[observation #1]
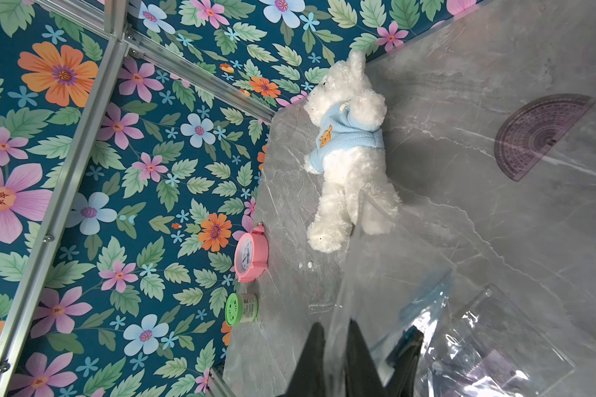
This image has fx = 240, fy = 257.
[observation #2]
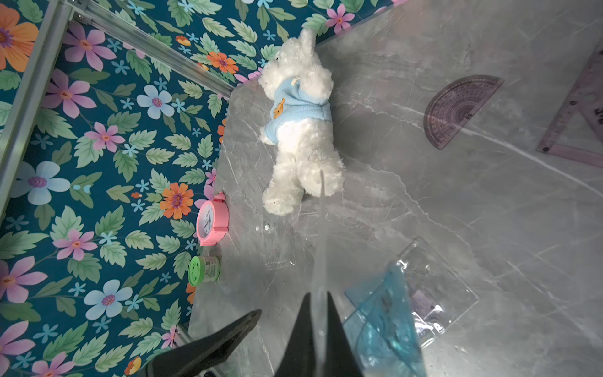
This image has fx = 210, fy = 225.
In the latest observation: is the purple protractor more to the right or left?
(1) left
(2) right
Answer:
2
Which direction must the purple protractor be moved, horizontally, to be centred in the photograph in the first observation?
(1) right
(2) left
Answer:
2
